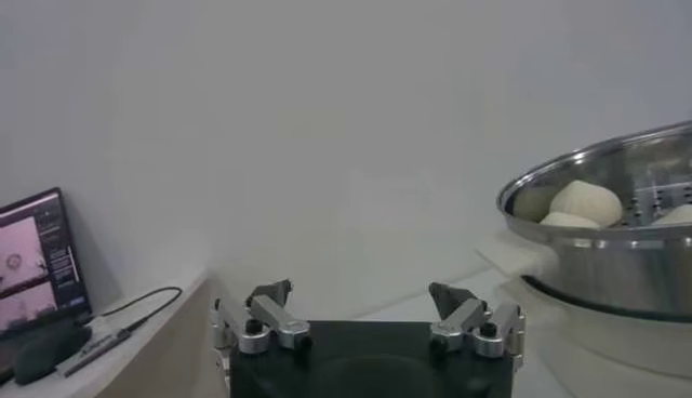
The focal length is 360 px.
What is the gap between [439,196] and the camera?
2.243 feet

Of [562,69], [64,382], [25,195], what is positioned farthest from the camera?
[25,195]

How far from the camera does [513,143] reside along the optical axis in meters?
0.665

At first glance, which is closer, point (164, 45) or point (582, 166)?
point (582, 166)

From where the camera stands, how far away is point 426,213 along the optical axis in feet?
2.260

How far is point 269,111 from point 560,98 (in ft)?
1.758

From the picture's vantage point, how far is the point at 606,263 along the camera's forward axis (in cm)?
27.4

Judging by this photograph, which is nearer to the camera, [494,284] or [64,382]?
[64,382]

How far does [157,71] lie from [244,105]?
0.174 m

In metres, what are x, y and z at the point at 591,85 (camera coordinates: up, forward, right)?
(0.206, 0.635, 0.441)

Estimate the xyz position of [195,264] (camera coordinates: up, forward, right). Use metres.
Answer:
(-0.128, 0.707, -0.304)

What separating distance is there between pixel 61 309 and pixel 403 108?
74.4 cm

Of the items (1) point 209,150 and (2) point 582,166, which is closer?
(2) point 582,166

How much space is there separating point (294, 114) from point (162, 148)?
26.2 cm

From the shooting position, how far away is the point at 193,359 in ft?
2.416

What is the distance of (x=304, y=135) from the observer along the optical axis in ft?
2.193

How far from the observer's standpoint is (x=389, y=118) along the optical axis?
26.06 inches

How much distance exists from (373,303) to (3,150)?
2.555 feet

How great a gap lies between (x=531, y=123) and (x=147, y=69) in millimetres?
721

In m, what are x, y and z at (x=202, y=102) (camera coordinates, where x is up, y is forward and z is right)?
(0.183, 0.662, -0.271)

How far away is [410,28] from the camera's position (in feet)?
2.090

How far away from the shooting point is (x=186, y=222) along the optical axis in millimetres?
695

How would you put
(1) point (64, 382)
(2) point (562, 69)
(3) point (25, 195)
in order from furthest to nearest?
(3) point (25, 195) → (2) point (562, 69) → (1) point (64, 382)
